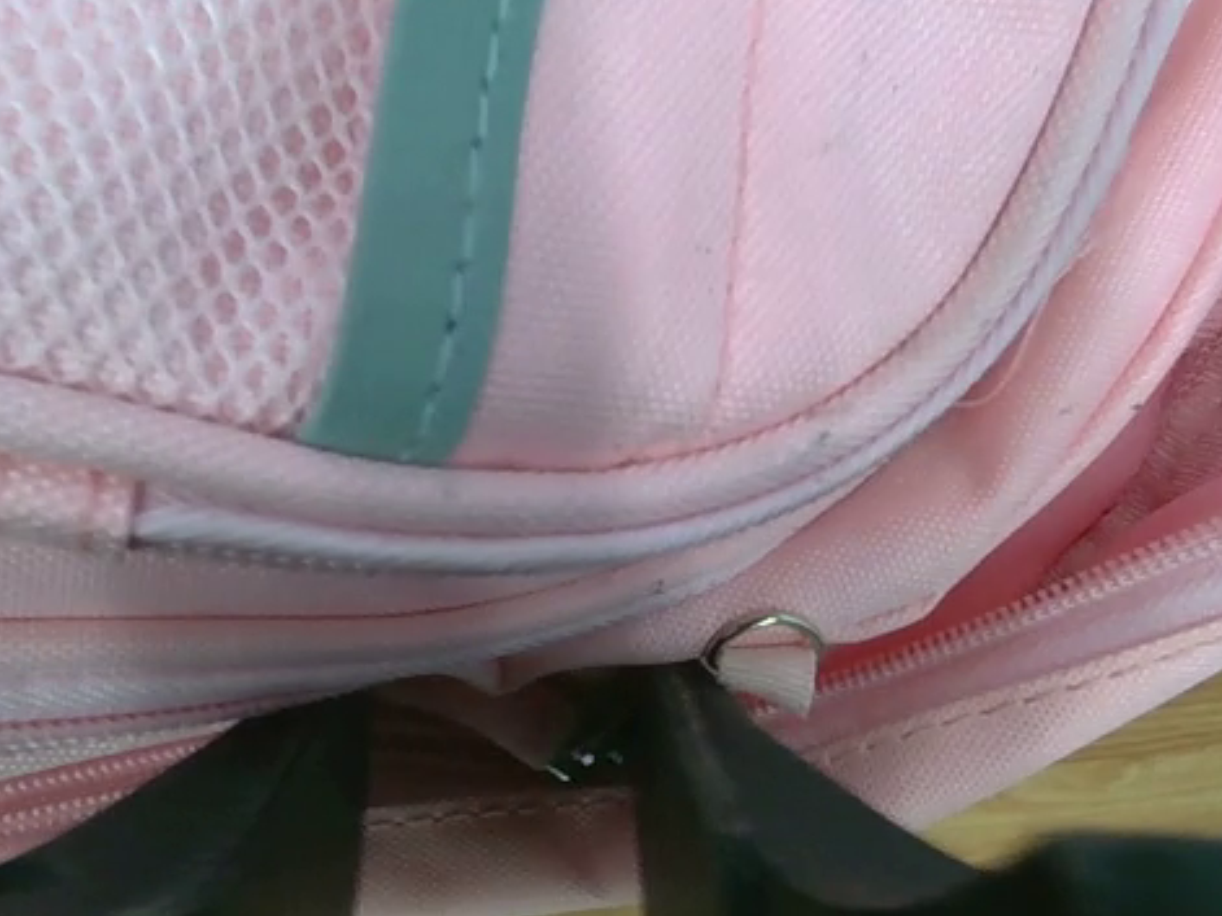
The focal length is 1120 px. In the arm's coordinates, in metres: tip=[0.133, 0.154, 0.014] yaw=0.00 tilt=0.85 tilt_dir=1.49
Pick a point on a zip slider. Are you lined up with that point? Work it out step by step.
Zip slider: pixel (590, 756)
Spot straight below the gripper: (453, 675)
Error right in the picture ≈ 0.017 m
Error up in the picture ≈ -0.009 m
Picture right, in the arm's axes = (cos(yaw), sin(yaw)) = (cos(0.00), sin(0.00)) = (1.000, 0.000)
Picture up, in the arm's axes = (-sin(yaw), cos(yaw)) = (0.000, 1.000)
Move = error right × picture right + error up × picture up = 0.017 × (1.000, 0.000) + (-0.009) × (0.000, 1.000) = (0.017, -0.009) m
Goal = tip + move = (0.133, 0.154) + (0.017, -0.009) = (0.150, 0.145) m
Length of the move = √(0.017² + (-0.009)²) = 0.019 m
Lined up (within 0.02 m)? 0.019 < 0.02, so yes
